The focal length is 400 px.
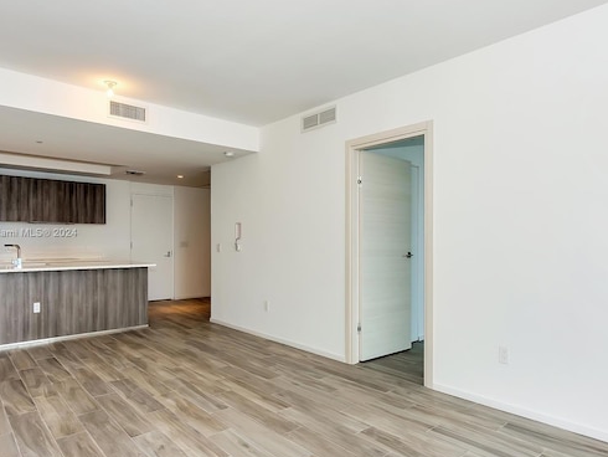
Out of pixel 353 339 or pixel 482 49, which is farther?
pixel 353 339

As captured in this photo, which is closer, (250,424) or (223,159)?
(250,424)

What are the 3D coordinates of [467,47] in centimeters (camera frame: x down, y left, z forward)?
(-136, -124, 302)

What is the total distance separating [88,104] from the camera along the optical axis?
3.94 metres

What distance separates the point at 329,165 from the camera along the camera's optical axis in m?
4.24

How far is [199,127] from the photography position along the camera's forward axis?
4716 mm

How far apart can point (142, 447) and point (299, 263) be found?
2.55 m

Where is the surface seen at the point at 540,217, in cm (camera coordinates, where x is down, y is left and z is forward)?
(-7, -161, 269)

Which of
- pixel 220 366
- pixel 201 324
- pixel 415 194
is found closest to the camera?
pixel 220 366

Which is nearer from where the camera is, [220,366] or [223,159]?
[220,366]

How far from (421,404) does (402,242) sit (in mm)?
1907

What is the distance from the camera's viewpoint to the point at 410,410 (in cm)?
288

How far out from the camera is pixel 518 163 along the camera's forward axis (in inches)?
111

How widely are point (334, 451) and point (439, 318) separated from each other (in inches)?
56.5

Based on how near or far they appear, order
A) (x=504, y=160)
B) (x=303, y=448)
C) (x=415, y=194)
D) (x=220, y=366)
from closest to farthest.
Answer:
1. (x=303, y=448)
2. (x=504, y=160)
3. (x=220, y=366)
4. (x=415, y=194)

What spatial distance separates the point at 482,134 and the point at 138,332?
15.9 ft

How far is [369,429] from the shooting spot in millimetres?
2592

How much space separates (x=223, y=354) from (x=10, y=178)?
14.9 ft

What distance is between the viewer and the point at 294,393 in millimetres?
3219

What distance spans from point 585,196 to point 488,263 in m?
0.77

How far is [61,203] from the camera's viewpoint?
669 cm

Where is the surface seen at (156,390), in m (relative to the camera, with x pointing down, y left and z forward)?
(1.32, 1.20, 3.30)

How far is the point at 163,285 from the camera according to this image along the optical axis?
8243 millimetres
